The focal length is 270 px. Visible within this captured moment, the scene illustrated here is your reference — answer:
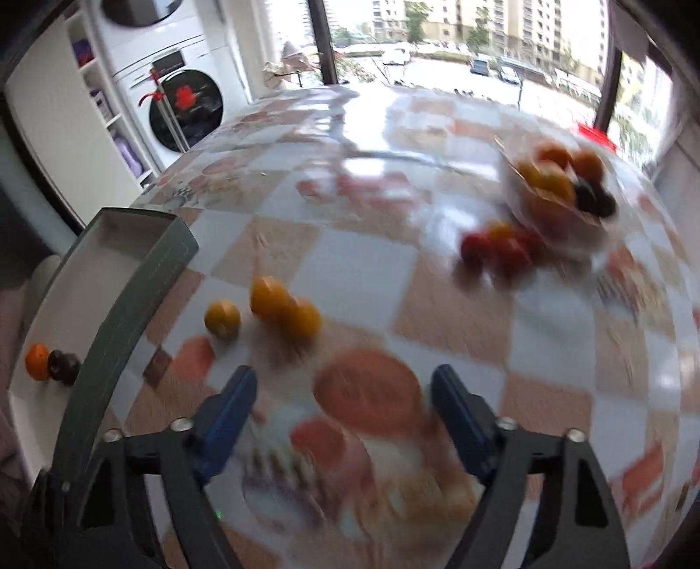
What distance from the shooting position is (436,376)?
0.11 metres

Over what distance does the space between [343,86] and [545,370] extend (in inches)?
21.22

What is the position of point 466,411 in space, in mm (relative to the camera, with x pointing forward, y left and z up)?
(78, -41, -38)

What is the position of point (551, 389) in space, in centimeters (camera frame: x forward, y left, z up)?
(10.5, -11.0, -4.7)

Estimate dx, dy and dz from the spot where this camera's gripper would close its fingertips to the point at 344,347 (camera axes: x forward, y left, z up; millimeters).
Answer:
(7, 0, 12)

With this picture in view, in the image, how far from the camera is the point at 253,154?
27.2 centimetres

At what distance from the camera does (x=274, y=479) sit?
10.4 centimetres

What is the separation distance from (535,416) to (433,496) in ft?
0.21

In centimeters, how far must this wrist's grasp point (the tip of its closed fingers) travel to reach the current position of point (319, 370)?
1.3

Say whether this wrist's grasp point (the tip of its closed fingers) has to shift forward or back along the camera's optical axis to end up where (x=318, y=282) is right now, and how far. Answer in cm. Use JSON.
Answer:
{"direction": "forward", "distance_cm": 3.1}

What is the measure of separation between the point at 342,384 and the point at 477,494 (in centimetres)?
8.7

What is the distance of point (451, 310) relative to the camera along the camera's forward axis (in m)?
0.14

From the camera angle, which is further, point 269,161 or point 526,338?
point 269,161

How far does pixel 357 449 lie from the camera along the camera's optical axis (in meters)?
0.11

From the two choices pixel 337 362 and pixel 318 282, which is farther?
pixel 318 282

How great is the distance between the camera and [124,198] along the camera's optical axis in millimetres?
673

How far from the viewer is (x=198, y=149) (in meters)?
0.33

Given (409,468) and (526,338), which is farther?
(526,338)

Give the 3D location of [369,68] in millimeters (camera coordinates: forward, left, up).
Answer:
(1797, -240, 2139)

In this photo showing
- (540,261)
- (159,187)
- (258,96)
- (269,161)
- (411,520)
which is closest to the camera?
(411,520)

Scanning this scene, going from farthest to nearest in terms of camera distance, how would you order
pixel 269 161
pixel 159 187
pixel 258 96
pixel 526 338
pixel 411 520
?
pixel 258 96 → pixel 159 187 → pixel 269 161 → pixel 526 338 → pixel 411 520

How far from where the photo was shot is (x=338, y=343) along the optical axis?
0.453 feet

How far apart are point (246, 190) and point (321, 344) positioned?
0.17 meters

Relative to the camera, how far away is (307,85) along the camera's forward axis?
1.29 metres

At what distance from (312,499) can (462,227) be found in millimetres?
186

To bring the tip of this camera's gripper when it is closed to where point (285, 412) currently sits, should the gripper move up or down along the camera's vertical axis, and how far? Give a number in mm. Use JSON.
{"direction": "down", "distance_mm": 19}

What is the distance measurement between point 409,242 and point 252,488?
0.553 ft
